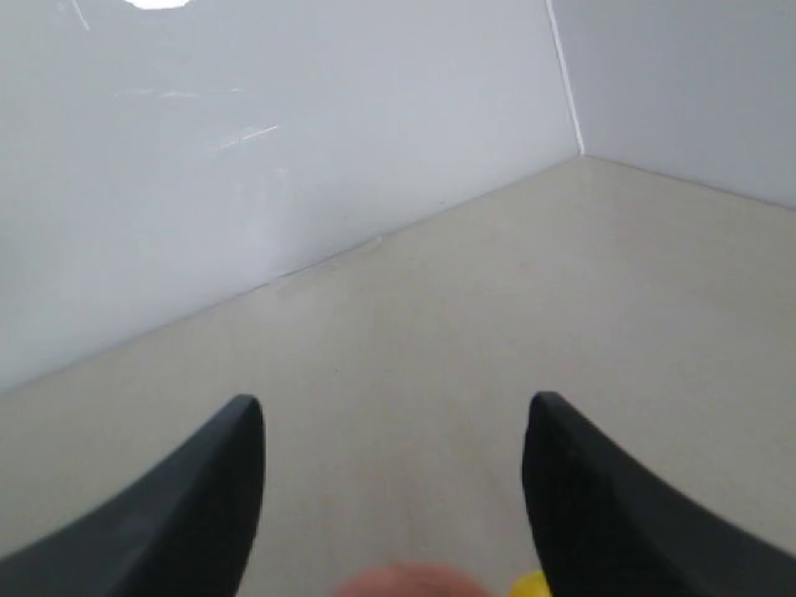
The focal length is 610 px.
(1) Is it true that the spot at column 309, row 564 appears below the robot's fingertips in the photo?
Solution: yes
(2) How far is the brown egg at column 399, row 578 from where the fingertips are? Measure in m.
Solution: 0.148
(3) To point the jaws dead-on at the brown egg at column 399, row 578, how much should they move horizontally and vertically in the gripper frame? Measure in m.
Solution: right 0.003, down 0.123
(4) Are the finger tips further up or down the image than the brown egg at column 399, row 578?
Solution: up
